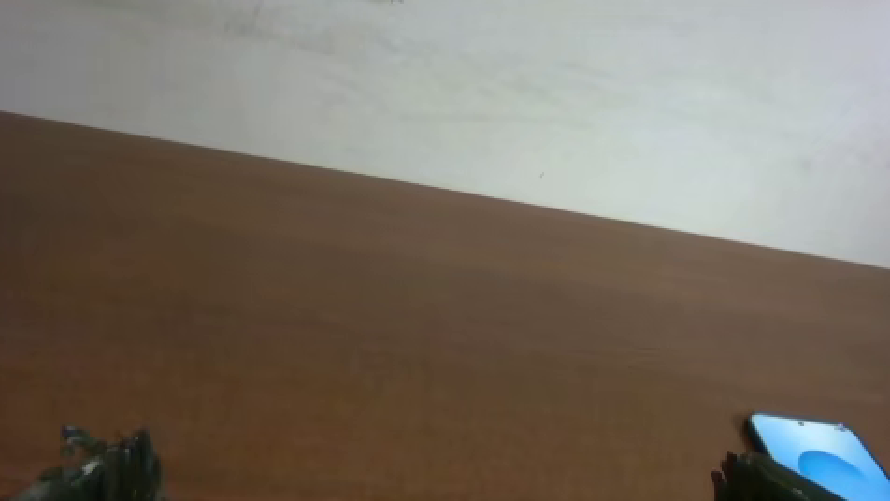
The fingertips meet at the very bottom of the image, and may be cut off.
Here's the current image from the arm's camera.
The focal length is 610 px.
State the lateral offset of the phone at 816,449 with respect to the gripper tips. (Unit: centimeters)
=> 23.1 cm right
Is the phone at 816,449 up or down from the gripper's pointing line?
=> down
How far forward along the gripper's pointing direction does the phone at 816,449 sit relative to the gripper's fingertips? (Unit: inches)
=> 8.6 in
